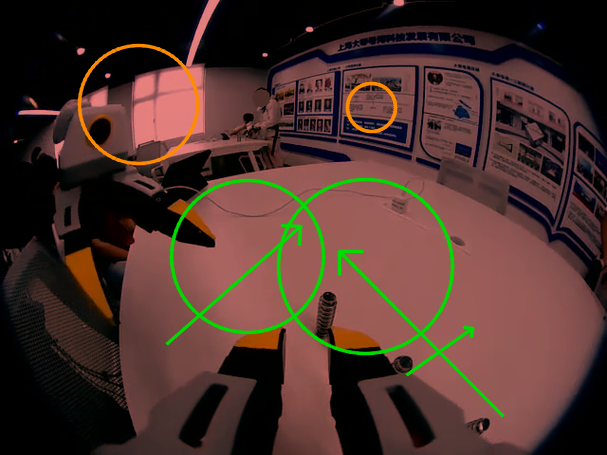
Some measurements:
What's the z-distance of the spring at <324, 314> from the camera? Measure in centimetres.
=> 16.4 cm or so.
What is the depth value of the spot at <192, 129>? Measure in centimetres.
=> 336.8 cm, roughly.
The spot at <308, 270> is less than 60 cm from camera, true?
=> Yes
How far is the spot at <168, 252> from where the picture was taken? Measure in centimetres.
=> Looks like 28.2 cm.
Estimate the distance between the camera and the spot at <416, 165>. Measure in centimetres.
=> Roughly 191.6 cm.
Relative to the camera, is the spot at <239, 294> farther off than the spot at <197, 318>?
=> Yes
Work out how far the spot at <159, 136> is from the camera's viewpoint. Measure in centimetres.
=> Around 299.3 cm.
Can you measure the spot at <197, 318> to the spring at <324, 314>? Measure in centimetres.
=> Best guess: 14.2 cm.
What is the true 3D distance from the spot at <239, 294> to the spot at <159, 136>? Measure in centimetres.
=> Close to 464.5 cm.
